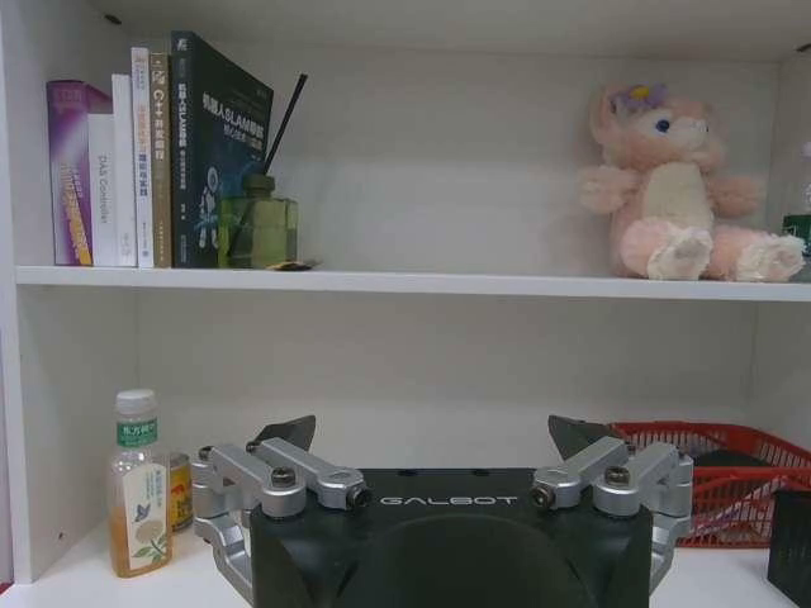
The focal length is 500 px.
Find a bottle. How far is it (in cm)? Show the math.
Location: (140, 462)
Edge pixels: (135, 390), (141, 573)
Span in the image = sqrt((141 - 135)^2 + (573 - 390)^2) = 183 px
Physical span ≈ 20.6 cm
Distance from the camera = focal length * physical span / span in the image = 500 * 20.6 / 183 = 56.3 cm
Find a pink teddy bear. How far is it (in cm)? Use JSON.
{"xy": [660, 186], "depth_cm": 64.2}
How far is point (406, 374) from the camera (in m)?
0.770
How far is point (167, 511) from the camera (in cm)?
57.5
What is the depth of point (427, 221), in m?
0.749
